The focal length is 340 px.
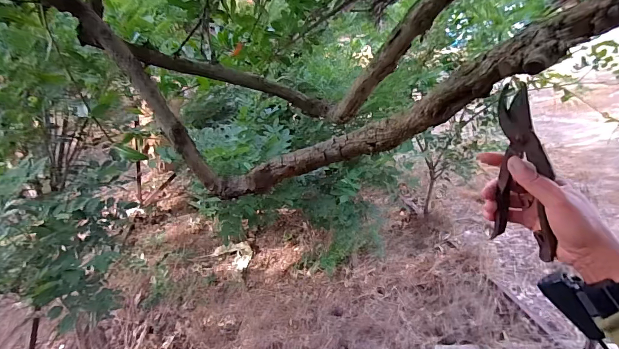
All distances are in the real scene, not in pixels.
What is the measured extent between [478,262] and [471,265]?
0.175 feet

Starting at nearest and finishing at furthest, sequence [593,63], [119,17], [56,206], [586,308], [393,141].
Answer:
1. [393,141]
2. [586,308]
3. [119,17]
4. [56,206]
5. [593,63]

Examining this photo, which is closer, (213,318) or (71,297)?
(71,297)

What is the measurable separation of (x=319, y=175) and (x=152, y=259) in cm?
150.3

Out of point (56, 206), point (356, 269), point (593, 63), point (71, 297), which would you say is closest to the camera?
point (56, 206)

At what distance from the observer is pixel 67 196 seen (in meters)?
1.311

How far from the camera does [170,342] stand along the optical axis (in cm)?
201.7

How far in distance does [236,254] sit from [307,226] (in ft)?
2.057

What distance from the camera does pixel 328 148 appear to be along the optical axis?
9.89 inches

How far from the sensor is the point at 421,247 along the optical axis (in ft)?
8.081

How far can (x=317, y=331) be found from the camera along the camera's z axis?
1947 millimetres

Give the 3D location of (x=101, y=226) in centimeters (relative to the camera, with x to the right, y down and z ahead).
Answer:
(-91.1, 22.7, 148.0)

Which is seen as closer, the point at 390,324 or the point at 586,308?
the point at 586,308

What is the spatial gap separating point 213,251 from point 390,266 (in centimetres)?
143.7

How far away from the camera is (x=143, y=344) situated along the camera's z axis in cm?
204.5

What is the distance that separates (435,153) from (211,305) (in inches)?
71.83

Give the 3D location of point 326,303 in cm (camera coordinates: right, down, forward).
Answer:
(10.8, 80.6, 212.2)

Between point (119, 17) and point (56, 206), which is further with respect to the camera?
point (56, 206)

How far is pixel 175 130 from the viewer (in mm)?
269

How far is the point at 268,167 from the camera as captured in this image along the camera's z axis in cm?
26.6

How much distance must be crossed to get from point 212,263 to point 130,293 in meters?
0.580

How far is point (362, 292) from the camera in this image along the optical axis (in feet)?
7.059

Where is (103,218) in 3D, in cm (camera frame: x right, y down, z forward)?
(-90.4, 19.4, 148.8)
